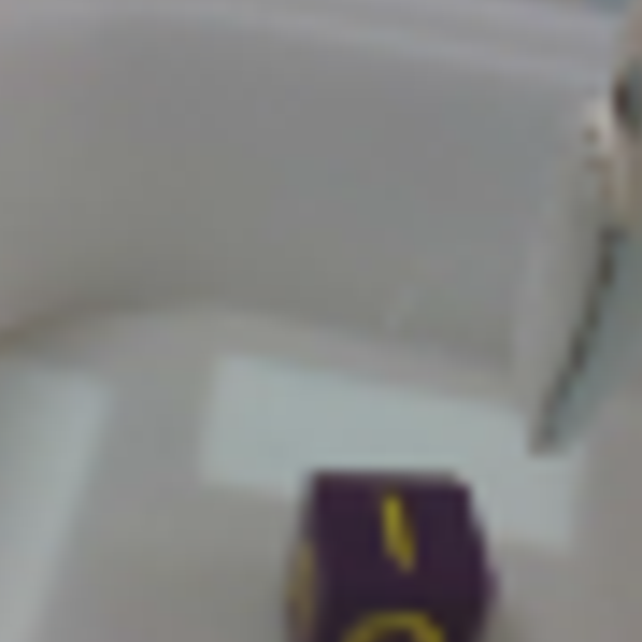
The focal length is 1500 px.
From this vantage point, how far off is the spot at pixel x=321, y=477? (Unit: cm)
That's 31 cm.

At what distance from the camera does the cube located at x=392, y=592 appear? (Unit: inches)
11 in.

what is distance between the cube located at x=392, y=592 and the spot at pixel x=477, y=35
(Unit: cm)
They're about 15 cm apart.

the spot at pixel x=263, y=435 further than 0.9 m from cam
no

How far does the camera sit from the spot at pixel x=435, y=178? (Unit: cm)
About 38 cm from the camera.

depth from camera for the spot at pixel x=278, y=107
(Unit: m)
About 0.37 m.

